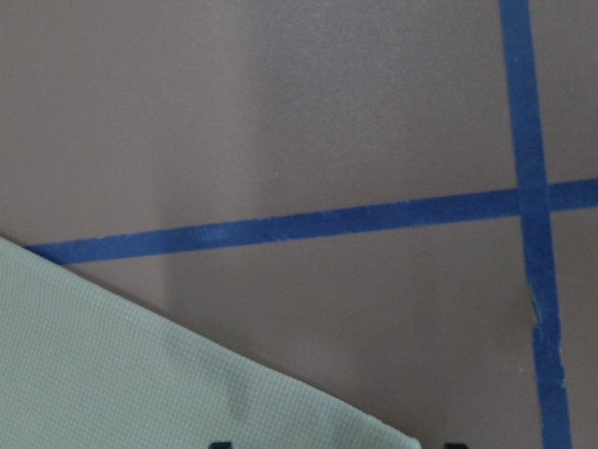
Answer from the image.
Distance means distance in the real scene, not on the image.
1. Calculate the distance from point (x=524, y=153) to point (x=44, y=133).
Just about 7.6 inches.
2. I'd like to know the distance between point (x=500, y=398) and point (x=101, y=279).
Best guess: 6.5 inches.
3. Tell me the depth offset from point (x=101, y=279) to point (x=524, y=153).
I'd say -1.1 inches.
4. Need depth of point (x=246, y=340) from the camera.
Around 6.9 inches.
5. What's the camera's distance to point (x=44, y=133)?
Looks like 7.2 inches.
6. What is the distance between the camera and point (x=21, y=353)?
7.5 inches from the camera.
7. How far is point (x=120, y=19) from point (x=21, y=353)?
That's roughly 5.9 inches.
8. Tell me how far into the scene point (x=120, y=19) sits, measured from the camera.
The depth is 7.0 inches.
